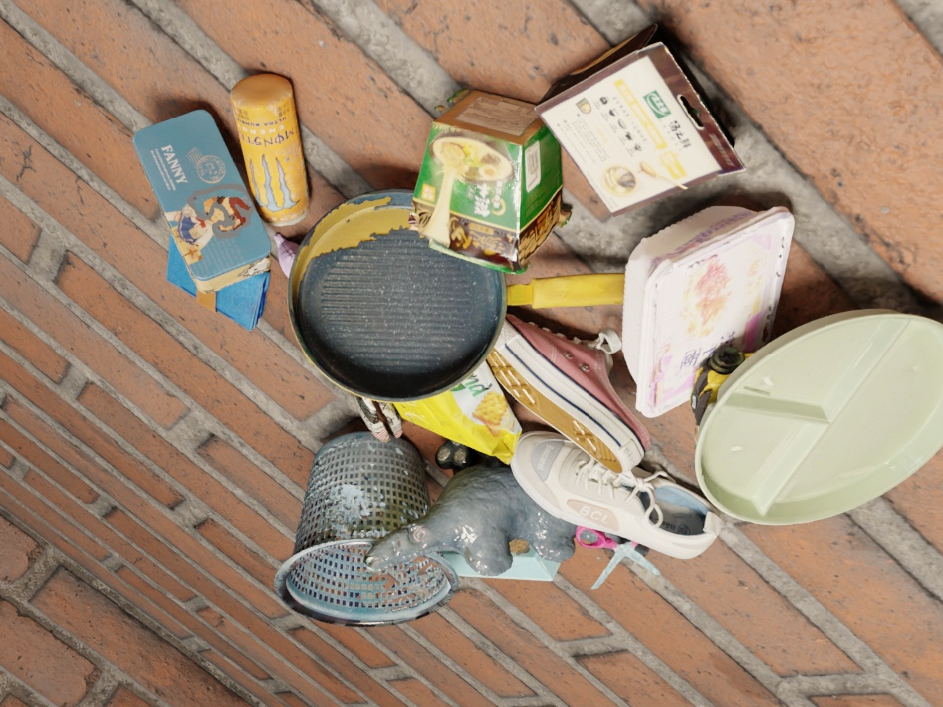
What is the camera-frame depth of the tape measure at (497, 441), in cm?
106.8
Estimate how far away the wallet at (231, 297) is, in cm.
112.9
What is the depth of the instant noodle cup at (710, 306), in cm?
74.5
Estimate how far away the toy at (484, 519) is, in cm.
107.0
